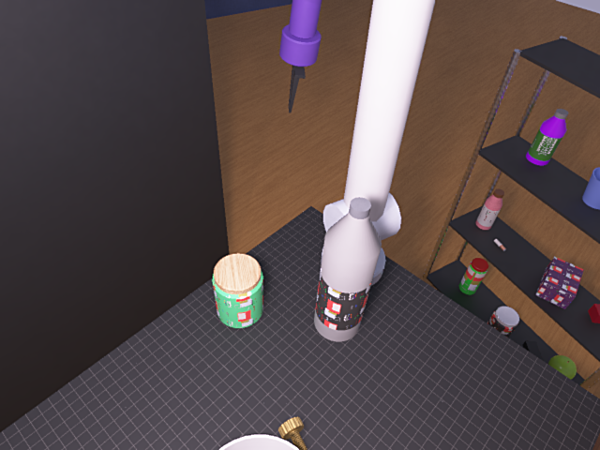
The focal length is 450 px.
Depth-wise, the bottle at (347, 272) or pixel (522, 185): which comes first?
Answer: The bottle at (347, 272).
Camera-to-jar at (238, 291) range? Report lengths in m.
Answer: Roughly 0.76 meters.
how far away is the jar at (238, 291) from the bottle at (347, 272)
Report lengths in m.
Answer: Roughly 0.19 meters.
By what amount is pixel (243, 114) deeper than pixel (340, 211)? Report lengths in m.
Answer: Roughly 1.62 meters.
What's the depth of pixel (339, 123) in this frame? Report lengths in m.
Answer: Roughly 2.42 meters.
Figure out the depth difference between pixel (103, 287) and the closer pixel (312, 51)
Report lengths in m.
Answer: Roughly 0.38 meters.
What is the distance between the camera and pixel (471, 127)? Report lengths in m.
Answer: Roughly 2.45 meters.
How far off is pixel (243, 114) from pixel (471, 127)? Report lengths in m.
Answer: Roughly 1.23 meters.
